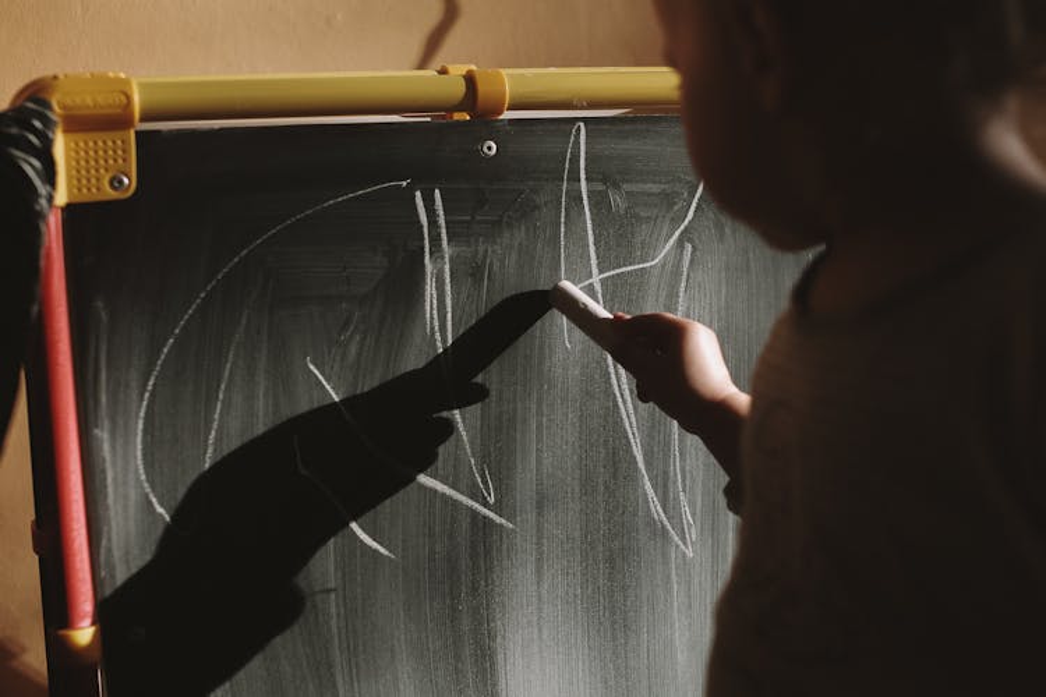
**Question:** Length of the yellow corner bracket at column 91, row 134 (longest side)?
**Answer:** 76 mm

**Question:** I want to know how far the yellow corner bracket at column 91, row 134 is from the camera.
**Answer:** 1005 mm

